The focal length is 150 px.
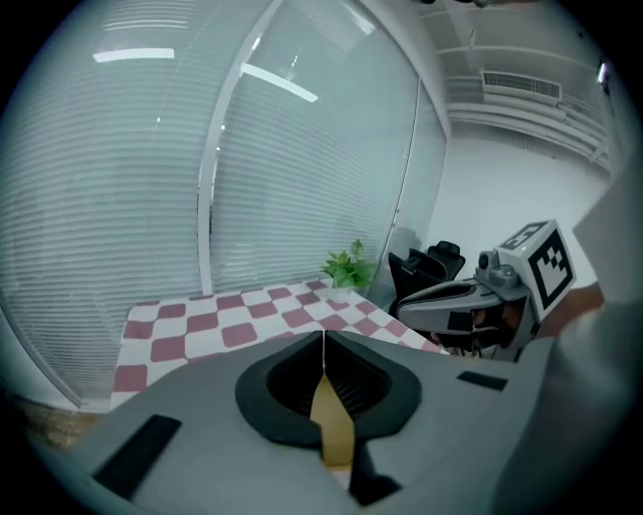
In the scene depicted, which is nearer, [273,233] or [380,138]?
[273,233]

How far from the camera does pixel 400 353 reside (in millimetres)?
64

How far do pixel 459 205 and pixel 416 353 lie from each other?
2.144m

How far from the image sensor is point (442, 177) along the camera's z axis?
1.432 metres

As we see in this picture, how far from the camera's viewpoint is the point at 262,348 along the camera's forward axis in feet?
0.239

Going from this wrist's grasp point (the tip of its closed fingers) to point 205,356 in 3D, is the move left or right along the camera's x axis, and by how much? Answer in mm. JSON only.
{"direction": "left", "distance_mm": 256}

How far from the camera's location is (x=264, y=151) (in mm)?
405

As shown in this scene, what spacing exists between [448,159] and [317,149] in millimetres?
1935

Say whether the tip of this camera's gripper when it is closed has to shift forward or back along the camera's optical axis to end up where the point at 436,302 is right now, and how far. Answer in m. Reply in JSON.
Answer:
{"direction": "forward", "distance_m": 0.020}

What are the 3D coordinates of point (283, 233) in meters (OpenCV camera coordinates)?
(-0.144, -0.085, 0.558)

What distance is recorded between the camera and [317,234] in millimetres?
657

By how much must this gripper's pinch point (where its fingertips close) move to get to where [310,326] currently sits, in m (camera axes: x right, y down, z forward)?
(-0.040, 0.149, 0.304)

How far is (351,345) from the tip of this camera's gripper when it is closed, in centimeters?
2.7

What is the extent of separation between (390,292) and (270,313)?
1.326 m

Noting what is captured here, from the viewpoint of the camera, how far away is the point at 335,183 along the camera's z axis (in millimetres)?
611

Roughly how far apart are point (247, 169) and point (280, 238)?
265 mm

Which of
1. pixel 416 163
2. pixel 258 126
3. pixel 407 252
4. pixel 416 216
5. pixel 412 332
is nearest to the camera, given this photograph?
pixel 258 126

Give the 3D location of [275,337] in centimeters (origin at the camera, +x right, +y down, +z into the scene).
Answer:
(-11.7, 20.6, 34.9)

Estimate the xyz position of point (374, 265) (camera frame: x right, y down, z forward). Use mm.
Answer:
(167, 28, 468)

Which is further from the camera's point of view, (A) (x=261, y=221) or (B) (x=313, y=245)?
(B) (x=313, y=245)

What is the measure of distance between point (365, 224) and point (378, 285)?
61.4cm

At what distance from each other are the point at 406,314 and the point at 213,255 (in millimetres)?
525

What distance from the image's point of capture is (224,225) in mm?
419

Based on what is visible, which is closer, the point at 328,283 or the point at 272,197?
the point at 272,197

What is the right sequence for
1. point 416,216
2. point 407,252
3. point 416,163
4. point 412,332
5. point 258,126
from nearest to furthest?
point 258,126 < point 412,332 < point 416,163 < point 416,216 < point 407,252

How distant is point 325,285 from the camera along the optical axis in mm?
663

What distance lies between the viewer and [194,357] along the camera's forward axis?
227 mm
